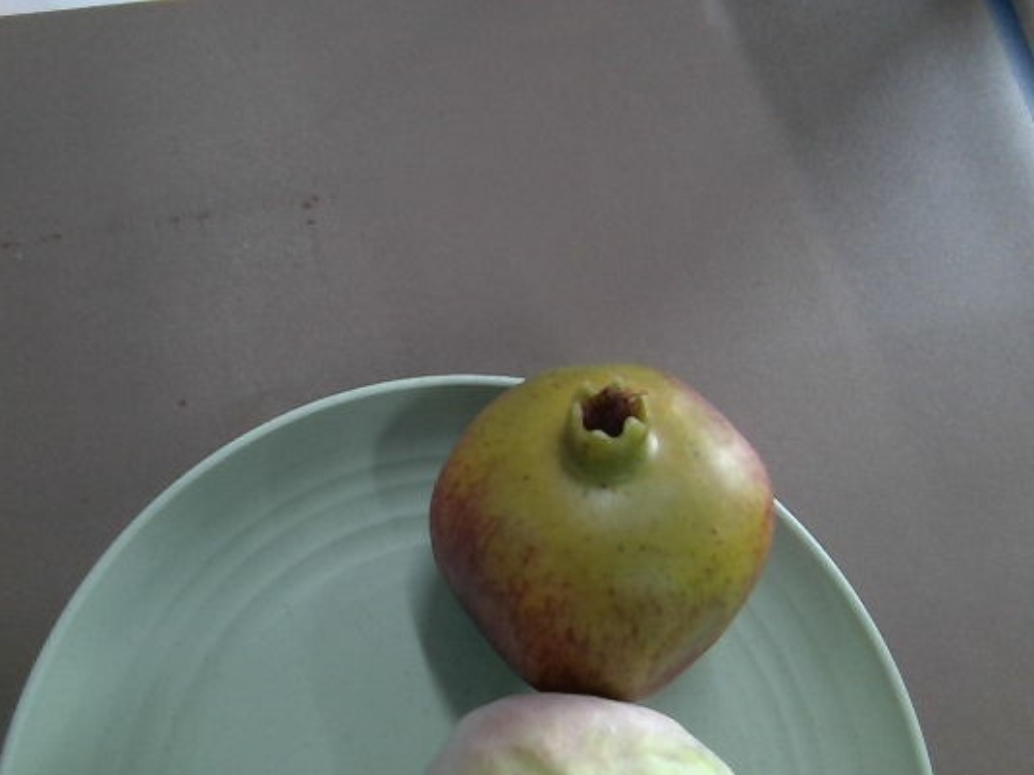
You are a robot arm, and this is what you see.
Q: To drag the plate at pixel (x=251, y=681) away from the centre of the photo, which way should it be pulled, right or left?
A: left
Q: The plate at pixel (x=251, y=681) sits toward which compass direction, east or west, if this photo was taken with the camera level and looking south?
A: east
